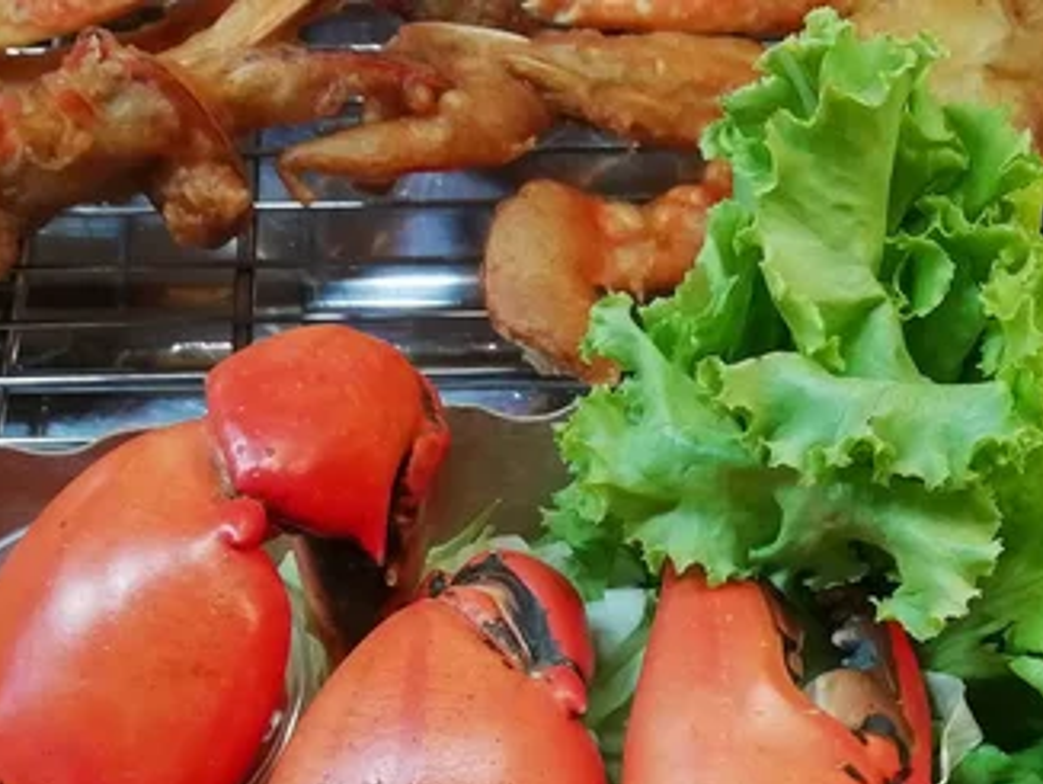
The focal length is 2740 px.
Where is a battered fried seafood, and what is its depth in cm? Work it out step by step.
Location: (587, 260)
Opposite edges: (491, 308), (727, 187)
Span in the image = √((727 - 491)² + (308 - 187)²) = 265 px
Real span ≈ 5.0 cm
Depth = focal length × real span / span in the image = 2740 × 5.0 / 265 = 51.7 cm
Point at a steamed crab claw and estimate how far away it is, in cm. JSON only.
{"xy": [145, 686], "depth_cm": 41.0}
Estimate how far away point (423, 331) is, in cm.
56.4
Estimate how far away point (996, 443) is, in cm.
38.5
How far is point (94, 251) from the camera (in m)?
0.574
